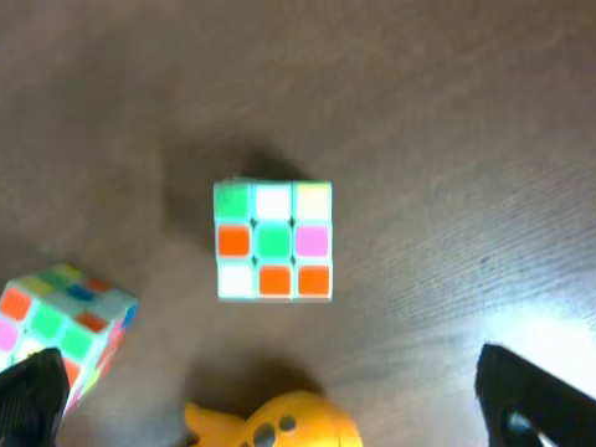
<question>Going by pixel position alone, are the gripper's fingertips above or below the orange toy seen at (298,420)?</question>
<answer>Above</answer>
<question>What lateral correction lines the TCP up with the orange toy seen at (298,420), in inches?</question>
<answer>0.8 inches to the right</answer>
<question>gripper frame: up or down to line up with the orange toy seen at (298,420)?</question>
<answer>Down</answer>
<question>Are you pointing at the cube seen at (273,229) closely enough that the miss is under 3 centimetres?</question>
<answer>Yep</answer>
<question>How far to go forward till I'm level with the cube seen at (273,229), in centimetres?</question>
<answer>10.4 centimetres</answer>
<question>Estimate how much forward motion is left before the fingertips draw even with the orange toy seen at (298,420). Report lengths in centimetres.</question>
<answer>7.7 centimetres</answer>
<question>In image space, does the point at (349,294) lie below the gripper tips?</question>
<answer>Nope</answer>
